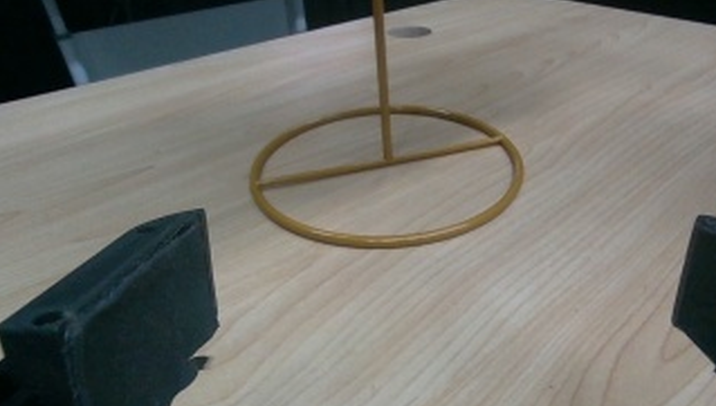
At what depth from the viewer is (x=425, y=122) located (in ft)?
1.107

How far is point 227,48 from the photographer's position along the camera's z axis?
1.751m

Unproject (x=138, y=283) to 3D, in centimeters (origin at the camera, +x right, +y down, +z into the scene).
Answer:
(-3.1, 1.1, 7.1)

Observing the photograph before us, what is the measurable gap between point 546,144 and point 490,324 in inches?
6.27

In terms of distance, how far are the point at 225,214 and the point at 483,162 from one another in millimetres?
149

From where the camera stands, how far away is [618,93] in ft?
1.191

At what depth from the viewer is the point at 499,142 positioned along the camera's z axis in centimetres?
30.2

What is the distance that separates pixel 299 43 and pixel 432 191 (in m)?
0.324

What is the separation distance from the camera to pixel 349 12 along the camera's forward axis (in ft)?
7.993

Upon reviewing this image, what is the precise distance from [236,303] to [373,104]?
0.704 ft

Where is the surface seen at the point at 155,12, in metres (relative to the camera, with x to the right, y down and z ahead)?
(-0.696, -0.662, 1.756)

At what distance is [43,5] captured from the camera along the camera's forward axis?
142.8 cm

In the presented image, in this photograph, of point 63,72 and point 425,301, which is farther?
point 63,72

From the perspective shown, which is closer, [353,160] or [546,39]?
[353,160]

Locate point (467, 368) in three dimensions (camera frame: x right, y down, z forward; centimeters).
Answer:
(3.9, 5.8, 16.6)

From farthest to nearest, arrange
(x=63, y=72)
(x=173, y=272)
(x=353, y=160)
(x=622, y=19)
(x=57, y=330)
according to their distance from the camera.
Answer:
(x=63, y=72), (x=622, y=19), (x=353, y=160), (x=173, y=272), (x=57, y=330)

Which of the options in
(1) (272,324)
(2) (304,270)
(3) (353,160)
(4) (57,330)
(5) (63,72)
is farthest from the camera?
(5) (63,72)

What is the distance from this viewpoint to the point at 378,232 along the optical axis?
236mm

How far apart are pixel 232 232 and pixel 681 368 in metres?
0.200

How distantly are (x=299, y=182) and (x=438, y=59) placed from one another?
0.773ft

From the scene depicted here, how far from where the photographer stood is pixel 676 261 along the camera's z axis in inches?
7.95

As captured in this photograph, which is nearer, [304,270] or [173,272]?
[173,272]

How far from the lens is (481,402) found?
15.5cm
